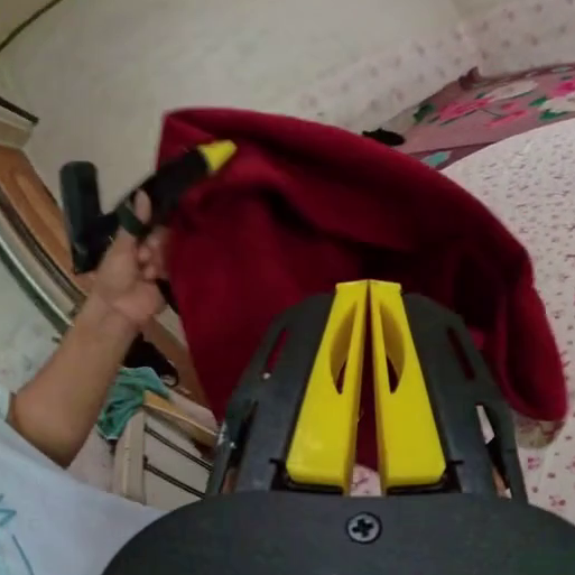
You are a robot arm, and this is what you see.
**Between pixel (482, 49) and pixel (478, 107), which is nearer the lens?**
Pixel (478, 107).

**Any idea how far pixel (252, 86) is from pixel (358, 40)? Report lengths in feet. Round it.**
About 3 ft.

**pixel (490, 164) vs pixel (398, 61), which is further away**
Pixel (398, 61).

